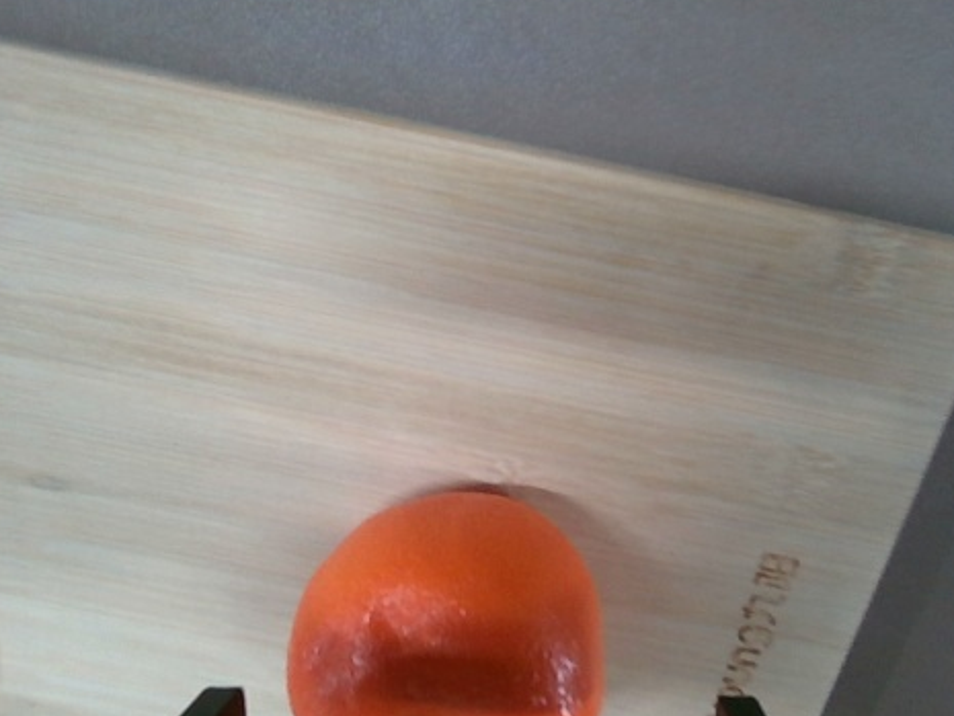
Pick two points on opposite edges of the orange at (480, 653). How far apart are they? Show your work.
True size ≈ 7.0 cm
Endpoints: (290, 653), (602, 653)
Apparent size = 602 - 290 = 312 px
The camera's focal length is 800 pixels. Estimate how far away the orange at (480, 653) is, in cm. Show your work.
Distance from the camera = focal length · true size / apparent size = 800 · 7.0 / 312 = 17.9 cm
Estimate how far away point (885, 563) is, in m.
0.21
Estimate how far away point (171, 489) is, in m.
0.21
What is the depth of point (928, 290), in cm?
18.0
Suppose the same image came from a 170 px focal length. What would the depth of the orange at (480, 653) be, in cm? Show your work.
Distance from the camera = focal length · true size / apparent size = 170 · 7.0 / 312 = 3.8 cm
